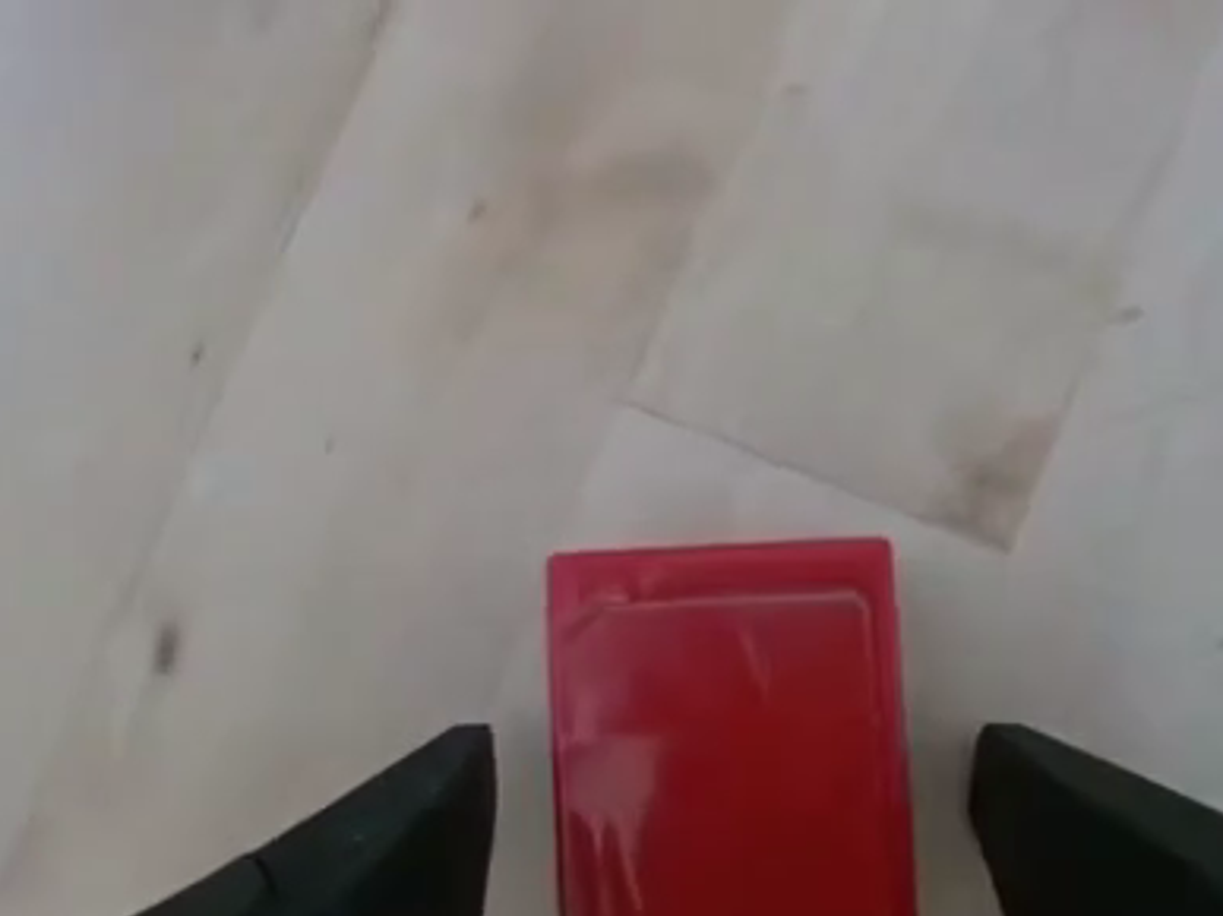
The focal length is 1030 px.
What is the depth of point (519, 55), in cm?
11.8
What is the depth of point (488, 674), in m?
0.112
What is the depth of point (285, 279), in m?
0.119
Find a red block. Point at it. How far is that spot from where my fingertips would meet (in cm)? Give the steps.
Where the fingertips would meet: pixel (731, 758), depth ≈ 11.0 cm
Red block: pixel (737, 885), depth ≈ 8.6 cm
Forward = object depth - fingertip depth = 8.6 - 11.0 = -2.4 cm
Right of the fingertips ≈ -0.2 cm
Down from the fingertips ≈ 0.7 cm
Straight-line distance = √(forward² + right² + down²) = √((-2.4)² + (-0.2)² + 0.7²) = 2.5 cm
